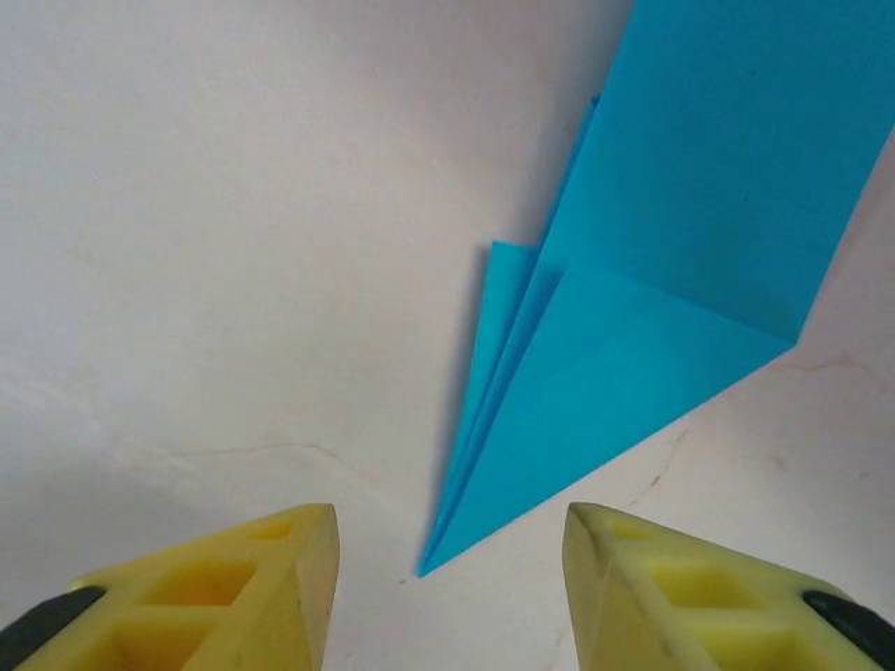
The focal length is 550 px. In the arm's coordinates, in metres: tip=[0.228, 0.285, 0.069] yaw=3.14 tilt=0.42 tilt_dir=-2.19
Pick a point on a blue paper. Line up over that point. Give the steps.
Blue paper: pixel (741, 126)
Going straight down, the gripper lands at: (398, 434)
Gap right in the image ≈ 0.099 m
Gap up in the image ≈ 0.086 m
Image right, in the arm's axes = (cos(yaw), sin(yaw)) = (cos(3.14), sin(3.14)) = (-1.000, 0.002)
Image up, in the arm's axes = (-sin(yaw), cos(yaw)) = (-0.002, -1.000)
Move = gap right × image right + gap up × image up = 0.099 × (-1.000, 0.002) + 0.086 × (-0.002, -1.000) = (-0.099, -0.086) m
Target = tip + move = (0.228, 0.285) + (-0.099, -0.086) = (0.129, 0.199) m
Length of the move = √((-0.099)² + (-0.086)²) = 0.131 m
Lined up before moving (within 0.02 m)? 0.131 ≥ 0.02, so no
